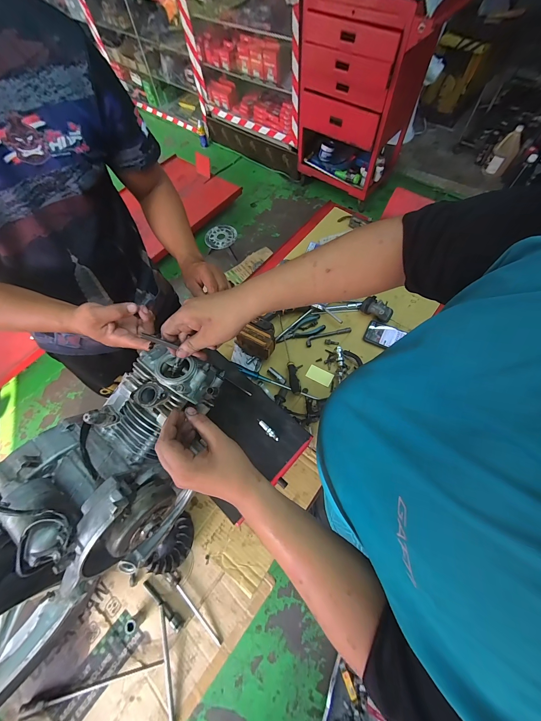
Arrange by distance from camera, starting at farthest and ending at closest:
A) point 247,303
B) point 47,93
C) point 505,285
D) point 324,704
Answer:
1. point 324,704
2. point 47,93
3. point 247,303
4. point 505,285

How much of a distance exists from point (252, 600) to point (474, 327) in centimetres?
67.6

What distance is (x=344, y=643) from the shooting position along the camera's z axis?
283mm

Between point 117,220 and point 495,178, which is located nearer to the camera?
point 117,220

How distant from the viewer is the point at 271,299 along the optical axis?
370 mm

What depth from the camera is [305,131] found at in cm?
186.4

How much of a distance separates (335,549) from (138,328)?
0.455m

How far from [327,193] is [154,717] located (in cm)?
262.1

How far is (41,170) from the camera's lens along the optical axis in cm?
43.6

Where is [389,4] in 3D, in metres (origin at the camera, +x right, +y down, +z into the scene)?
(0.518, -1.548, 1.179)

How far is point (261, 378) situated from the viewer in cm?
78.4

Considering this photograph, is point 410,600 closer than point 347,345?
Yes

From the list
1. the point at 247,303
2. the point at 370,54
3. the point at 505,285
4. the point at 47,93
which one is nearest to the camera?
the point at 505,285

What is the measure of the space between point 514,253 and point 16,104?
2.159 ft

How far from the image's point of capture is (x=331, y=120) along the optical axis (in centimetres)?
165.4

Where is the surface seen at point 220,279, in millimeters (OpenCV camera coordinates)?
(-108, -174, 579)

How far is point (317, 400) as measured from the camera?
764 millimetres

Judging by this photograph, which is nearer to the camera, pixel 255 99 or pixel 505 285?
pixel 505 285

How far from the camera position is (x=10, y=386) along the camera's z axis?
1.628 meters

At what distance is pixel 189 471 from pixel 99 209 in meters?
0.542

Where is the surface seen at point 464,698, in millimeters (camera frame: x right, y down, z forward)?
(120, 209, 170)

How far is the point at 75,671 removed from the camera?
558 mm

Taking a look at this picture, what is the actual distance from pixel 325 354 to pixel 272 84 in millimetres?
2112
